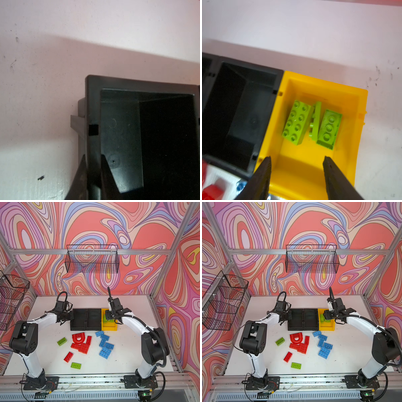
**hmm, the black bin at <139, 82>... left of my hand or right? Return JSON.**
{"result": "right"}

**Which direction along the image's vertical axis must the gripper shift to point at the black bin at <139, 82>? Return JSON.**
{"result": "up"}

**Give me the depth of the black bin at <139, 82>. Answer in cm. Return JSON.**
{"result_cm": 10.0}

